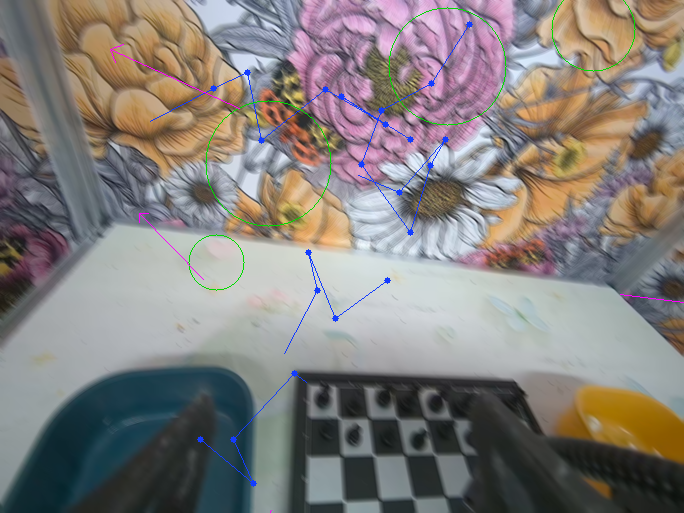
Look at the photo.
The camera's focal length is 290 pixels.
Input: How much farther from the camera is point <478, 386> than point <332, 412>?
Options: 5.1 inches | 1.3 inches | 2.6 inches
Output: 2.6 inches
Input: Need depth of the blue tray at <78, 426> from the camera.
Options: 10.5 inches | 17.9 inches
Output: 10.5 inches
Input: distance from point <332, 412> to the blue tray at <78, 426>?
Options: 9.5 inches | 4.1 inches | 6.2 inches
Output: 9.5 inches
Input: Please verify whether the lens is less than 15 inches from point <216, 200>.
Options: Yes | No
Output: No
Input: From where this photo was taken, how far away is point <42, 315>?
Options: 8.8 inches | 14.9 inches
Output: 14.9 inches
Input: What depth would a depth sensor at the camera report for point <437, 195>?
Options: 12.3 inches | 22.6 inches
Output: 22.6 inches
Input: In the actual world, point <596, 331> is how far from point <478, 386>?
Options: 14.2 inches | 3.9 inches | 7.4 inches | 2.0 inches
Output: 14.2 inches
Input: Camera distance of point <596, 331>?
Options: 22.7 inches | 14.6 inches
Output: 22.7 inches
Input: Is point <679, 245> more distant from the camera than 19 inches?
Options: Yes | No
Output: Yes
